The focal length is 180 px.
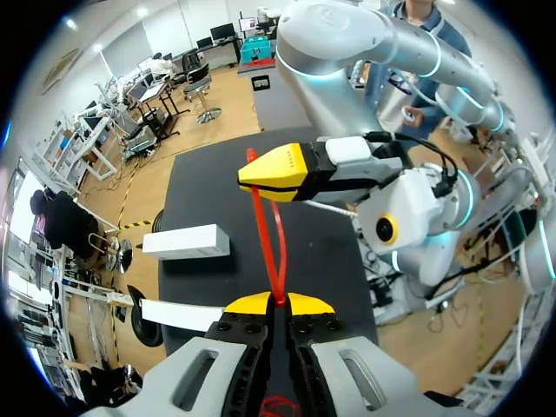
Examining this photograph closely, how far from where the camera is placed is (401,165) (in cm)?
12.5

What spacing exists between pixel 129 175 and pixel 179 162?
208.8 centimetres

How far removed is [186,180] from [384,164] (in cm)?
76.0

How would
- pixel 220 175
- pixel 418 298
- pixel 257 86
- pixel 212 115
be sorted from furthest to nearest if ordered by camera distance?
1. pixel 212 115
2. pixel 257 86
3. pixel 418 298
4. pixel 220 175

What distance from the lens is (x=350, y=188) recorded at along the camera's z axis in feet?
0.52

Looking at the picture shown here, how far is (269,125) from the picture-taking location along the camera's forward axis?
70.18 inches

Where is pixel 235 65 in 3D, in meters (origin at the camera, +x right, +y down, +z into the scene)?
(-1.124, -3.631, 3.274)

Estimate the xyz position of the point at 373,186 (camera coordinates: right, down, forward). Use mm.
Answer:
(87, -27, 160)

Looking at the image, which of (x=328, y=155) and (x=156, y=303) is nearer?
(x=328, y=155)

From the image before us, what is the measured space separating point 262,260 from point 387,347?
1.26 meters

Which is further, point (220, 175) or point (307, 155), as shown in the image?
point (220, 175)

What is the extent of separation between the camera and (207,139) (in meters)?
2.01

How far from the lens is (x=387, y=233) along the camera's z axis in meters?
0.15

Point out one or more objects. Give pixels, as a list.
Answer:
- thin red tape (265, 234)

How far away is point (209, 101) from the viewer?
2475 mm

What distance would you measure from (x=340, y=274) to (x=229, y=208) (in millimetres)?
424

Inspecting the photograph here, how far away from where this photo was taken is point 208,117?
2.16 metres

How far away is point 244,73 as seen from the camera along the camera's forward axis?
1.23m
